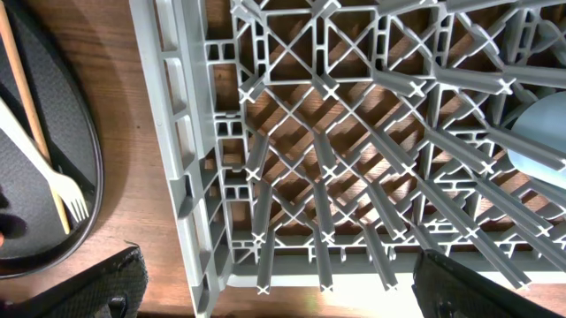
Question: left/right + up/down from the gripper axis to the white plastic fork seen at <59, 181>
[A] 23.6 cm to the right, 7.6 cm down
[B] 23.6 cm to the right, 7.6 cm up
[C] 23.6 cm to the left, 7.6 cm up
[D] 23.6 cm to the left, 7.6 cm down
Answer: [D] 23.6 cm to the left, 7.6 cm down

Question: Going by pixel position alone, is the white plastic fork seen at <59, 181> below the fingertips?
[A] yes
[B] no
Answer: [B] no

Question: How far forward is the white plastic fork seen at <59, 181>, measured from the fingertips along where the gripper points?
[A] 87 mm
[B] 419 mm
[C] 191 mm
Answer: [C] 191 mm

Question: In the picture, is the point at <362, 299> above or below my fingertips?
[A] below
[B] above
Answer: [A] below

